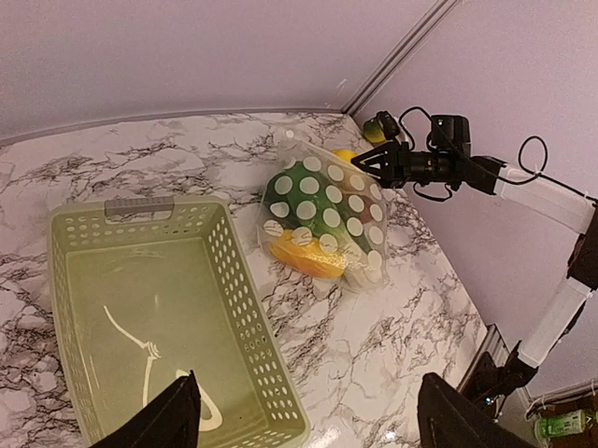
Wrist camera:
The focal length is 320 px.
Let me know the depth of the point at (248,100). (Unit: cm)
62.2 centimetres.
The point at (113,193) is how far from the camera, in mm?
379 millimetres.
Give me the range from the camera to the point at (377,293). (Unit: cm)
54.9 centimetres.
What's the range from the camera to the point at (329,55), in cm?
61.7 centimetres.
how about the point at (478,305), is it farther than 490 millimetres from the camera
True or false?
True.
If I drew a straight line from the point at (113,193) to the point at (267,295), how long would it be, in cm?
26.0 centimetres.
